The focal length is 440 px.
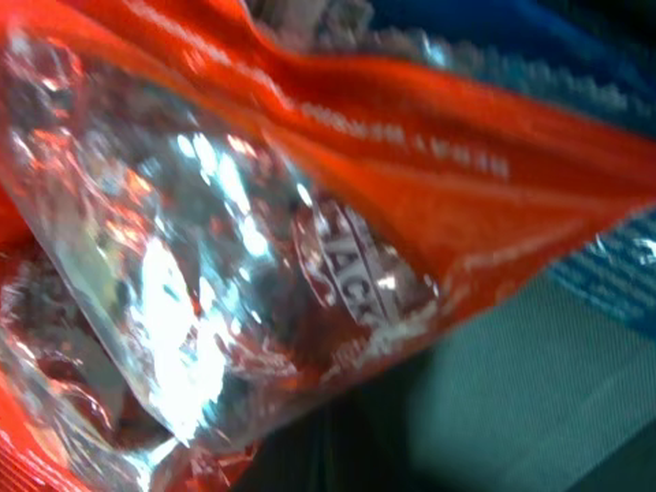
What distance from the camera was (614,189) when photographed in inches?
2.54

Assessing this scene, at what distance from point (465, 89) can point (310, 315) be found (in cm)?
4.0

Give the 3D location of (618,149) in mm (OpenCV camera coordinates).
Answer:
(44, -15, 67)

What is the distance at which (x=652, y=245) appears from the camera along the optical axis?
3.22 inches

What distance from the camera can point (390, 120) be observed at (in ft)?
0.207

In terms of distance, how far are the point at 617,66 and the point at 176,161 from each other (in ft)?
0.228

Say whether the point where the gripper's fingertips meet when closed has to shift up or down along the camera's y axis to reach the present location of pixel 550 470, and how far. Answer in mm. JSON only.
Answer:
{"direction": "down", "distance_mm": 36}

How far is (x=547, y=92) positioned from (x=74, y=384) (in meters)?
0.093

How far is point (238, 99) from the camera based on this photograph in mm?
60

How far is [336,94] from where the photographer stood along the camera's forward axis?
6.2 centimetres

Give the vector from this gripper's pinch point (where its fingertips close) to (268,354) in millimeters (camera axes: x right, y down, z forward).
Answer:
(-6, -18, -29)

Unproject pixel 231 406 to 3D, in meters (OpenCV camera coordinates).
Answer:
(-0.015, 0.025, 0.069)

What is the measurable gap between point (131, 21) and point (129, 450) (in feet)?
0.228

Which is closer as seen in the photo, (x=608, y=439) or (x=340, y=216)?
(x=340, y=216)

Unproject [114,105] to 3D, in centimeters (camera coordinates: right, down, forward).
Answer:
(-3.1, -2.0, 6.2)

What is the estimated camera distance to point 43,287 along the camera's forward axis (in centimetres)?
8.0

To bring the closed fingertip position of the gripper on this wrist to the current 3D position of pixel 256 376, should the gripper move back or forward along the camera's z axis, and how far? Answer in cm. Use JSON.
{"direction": "back", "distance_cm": 2.8}

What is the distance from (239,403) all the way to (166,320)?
0.017 m

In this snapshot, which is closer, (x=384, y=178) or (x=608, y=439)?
(x=384, y=178)

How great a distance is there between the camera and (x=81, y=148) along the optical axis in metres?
0.065

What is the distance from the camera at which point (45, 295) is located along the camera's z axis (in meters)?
0.080

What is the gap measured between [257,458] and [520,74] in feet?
0.230

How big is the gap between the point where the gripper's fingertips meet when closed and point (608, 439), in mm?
95

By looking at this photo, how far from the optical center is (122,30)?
0.061 metres
